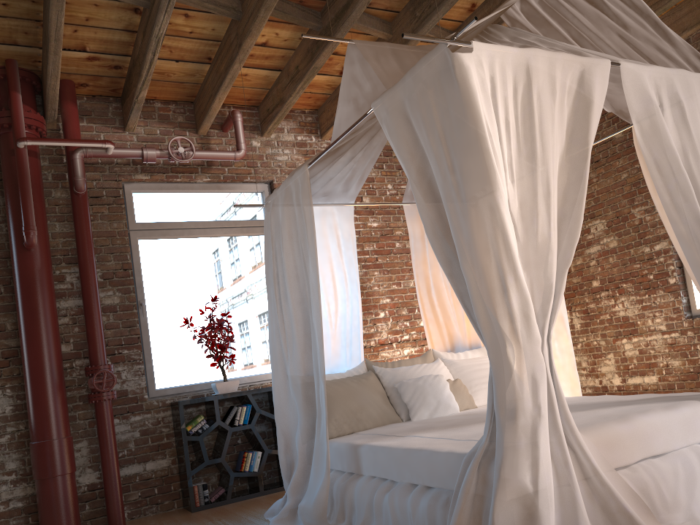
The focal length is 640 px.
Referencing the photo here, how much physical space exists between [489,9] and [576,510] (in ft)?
12.6

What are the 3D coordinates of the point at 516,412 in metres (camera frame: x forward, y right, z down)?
(2.34, 0.62, 0.56)

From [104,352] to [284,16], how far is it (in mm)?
2721

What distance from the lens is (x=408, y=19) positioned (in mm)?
4840

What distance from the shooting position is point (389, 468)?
320 cm

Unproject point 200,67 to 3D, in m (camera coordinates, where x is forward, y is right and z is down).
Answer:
(5.26, -1.17, -1.52)

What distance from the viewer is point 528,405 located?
234 cm

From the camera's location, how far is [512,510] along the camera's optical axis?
2232 millimetres

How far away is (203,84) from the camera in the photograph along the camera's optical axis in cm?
546

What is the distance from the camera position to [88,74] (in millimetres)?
5111

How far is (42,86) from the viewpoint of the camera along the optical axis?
5081 mm

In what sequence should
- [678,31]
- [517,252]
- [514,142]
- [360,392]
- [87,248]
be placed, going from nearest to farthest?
[517,252] → [514,142] → [360,392] → [87,248] → [678,31]

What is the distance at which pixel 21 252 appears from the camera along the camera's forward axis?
468 centimetres

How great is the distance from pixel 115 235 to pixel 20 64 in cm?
135

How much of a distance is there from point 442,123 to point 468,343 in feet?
8.87

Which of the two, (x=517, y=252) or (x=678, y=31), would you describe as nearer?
(x=517, y=252)

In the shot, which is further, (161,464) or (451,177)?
(161,464)

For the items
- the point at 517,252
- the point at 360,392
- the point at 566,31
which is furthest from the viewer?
the point at 360,392

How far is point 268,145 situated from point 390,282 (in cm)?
172

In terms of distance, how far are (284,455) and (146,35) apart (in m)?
2.90

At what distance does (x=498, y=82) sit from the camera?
8.54ft

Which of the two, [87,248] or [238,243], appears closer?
[87,248]

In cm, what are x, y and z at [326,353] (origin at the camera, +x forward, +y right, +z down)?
(444, -16, 63)
